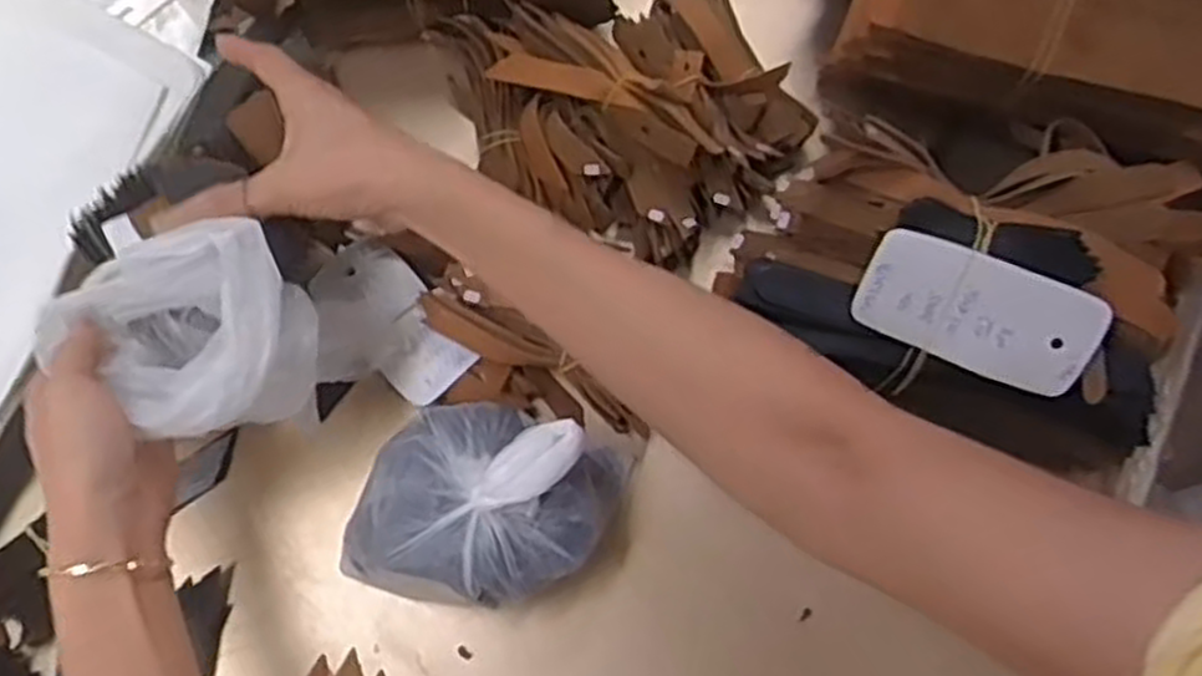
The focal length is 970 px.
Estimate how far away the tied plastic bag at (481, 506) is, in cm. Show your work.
Edges: (355, 506), (621, 504)
Real size ≈ 13.2 cm
Size in the image = √((621 − 355)² + (506 − 504)²) = 266 px
Distance = focal length × real size ÷ size in the image = 970 × 13.2 ÷ 266 = 48.1 cm
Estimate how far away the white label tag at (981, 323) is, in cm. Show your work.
Edges: (865, 267), (1094, 356)
Real size ≈ 11.6 cm
Size in the image = √((1094 − 865)² + (356 − 267)²) = 246 px
Distance = focal length × real size ÷ size in the image = 970 × 11.6 ÷ 246 = 45.7 cm
